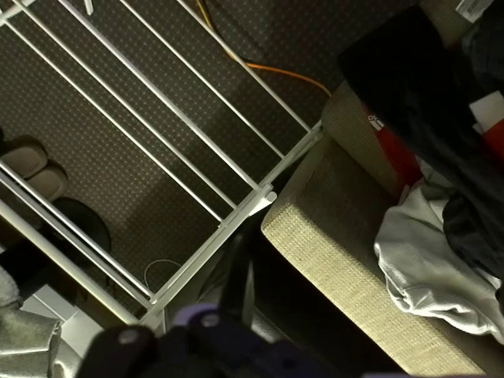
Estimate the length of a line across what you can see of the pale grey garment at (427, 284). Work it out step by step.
Physical span ≈ 13.2 cm
Endpoints: (394, 302), (467, 264)
Apparent span = √((467 - 394)² + (302 - 264)²) = 82 px
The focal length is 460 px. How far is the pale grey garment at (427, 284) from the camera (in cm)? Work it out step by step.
Depth = focal length · physical span / apparent span = 460 · 13.2 / 82 = 74.0 cm
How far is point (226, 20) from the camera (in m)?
1.280
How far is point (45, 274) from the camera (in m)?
1.655
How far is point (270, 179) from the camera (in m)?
0.971
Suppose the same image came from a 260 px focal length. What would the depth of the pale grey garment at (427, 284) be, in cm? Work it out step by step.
Depth = focal length · physical span / apparent span = 260 · 13.2 / 82 = 41.9 cm
